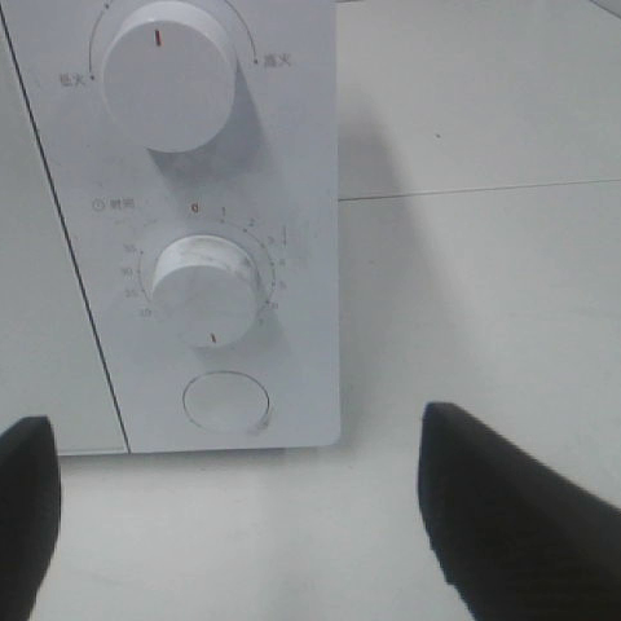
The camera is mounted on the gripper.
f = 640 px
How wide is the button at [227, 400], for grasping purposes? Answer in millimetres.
Roughly 35 mm.
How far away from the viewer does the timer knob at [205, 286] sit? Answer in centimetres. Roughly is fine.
About 21 cm from the camera.
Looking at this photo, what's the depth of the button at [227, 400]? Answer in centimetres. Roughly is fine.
Its depth is about 27 cm.
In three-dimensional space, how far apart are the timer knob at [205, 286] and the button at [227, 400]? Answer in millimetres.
I get 71 mm.
